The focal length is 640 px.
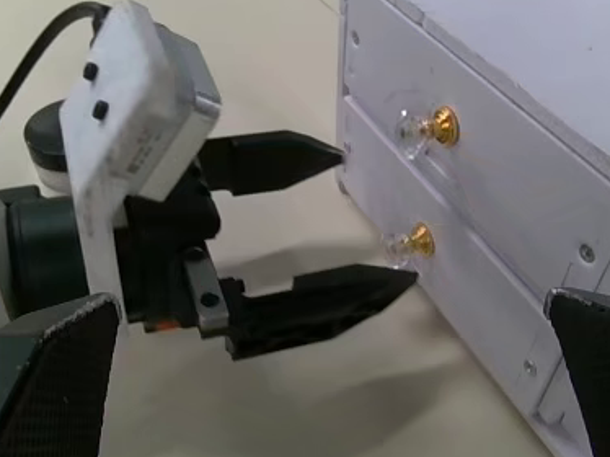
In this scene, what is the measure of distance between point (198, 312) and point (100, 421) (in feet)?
0.362

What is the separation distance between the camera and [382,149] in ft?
0.865

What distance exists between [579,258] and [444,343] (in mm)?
98

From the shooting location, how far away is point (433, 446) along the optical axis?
0.234 metres

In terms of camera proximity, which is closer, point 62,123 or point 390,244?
point 62,123

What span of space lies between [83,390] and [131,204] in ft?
0.408

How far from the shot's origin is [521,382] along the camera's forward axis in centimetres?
22.7

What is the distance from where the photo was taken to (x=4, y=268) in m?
0.196

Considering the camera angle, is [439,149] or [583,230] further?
[439,149]

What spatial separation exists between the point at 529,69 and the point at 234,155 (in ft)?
0.390

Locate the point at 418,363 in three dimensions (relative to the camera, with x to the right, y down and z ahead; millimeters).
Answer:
(45, 54, 259)

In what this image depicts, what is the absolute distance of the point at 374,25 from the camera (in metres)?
0.243

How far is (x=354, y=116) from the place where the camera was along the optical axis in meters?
0.277

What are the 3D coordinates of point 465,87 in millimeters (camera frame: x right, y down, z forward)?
(50, -44, 203)

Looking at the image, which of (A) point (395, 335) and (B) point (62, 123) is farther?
(A) point (395, 335)

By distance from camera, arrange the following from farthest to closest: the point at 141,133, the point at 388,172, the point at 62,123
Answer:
the point at 388,172 > the point at 62,123 > the point at 141,133

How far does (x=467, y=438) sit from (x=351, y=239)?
0.356 feet

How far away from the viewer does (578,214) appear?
17.4 cm

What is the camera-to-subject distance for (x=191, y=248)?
21.2 centimetres

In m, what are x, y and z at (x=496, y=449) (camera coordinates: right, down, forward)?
(0.070, 0.080, 0.234)

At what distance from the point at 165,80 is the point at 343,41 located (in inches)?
5.07

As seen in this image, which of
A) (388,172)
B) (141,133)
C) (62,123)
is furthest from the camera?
(388,172)

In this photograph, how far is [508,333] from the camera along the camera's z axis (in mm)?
223
